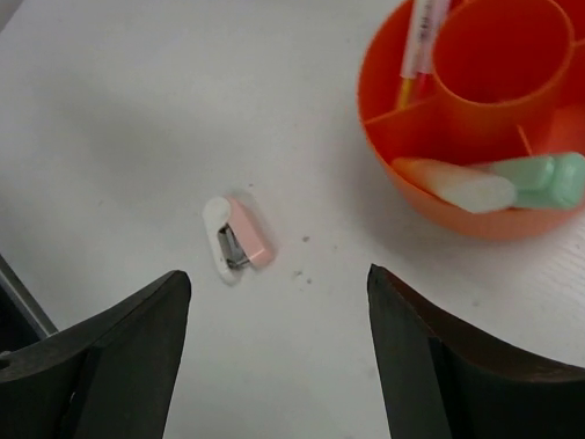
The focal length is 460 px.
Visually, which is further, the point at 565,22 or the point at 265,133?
the point at 265,133

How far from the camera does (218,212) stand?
1.179 feet

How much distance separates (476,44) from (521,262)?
14.0 cm

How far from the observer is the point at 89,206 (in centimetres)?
45.1

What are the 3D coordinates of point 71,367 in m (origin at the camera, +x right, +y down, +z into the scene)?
(-0.036, 0.024, 0.074)

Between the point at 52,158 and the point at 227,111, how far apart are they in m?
0.216

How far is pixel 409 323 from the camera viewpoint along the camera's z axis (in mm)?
95

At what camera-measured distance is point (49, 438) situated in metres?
0.065

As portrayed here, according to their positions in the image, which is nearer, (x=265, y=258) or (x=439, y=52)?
(x=439, y=52)

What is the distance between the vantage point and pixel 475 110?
212 millimetres

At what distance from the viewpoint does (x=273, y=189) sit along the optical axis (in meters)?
0.376

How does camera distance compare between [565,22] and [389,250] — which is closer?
[565,22]

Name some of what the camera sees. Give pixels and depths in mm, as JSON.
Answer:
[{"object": "small pink-and-white stapler", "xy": [236, 240], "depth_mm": 357}, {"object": "pale yellow marker", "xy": [453, 184], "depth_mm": 212}, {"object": "green marker", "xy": [547, 176], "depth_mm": 180}, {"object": "round orange plastic desk organiser", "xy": [501, 222], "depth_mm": 228}]

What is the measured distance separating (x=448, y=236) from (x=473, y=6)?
0.488 ft

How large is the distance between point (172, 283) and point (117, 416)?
0.045 m

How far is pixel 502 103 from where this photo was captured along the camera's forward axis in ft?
0.664

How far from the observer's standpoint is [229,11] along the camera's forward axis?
0.448m

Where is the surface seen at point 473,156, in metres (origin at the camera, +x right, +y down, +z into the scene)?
(0.102, -0.035, 0.256)
